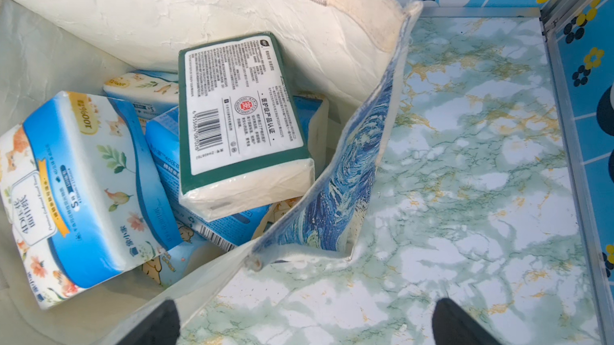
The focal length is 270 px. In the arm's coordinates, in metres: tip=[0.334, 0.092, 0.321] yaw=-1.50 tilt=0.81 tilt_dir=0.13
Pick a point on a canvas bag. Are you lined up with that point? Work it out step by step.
Canvas bag: at (65, 9)
Spot straight below the gripper: (313, 277)
Error right in the picture: about -0.209 m
Error up in the picture: about 0.205 m
Picture right, in the arm's axes = (cos(yaw), sin(yaw)) = (cos(-1.50), sin(-1.50)) = (0.071, -0.997)
Picture up, in the arm's axes = (-sin(yaw), cos(yaw)) = (0.997, 0.071)
Move = error right * picture right + error up * picture up = -0.209 * (0.071, -0.997) + 0.205 * (0.997, 0.071) = (0.190, 0.223) m
Goal = tip + move = (0.334, 0.092) + (0.190, 0.223) = (0.524, 0.315) m
Distance to move = sqrt(0.190^2 + 0.223^2) = 0.293 m
Lined up (within 0.02 m)? 0.293 >= 0.02, so no
